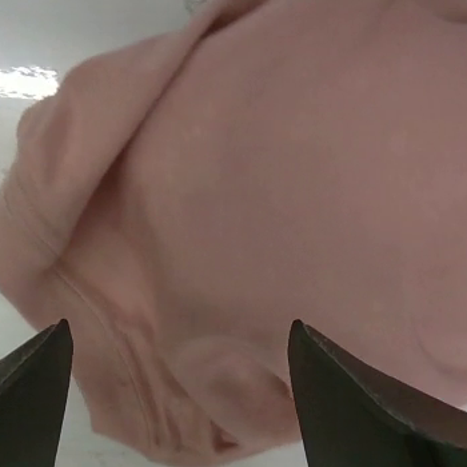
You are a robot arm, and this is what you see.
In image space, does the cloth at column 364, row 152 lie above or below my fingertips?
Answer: above
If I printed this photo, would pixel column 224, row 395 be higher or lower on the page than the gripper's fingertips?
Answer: lower
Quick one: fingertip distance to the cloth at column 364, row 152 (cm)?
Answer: roughly 10.5 cm
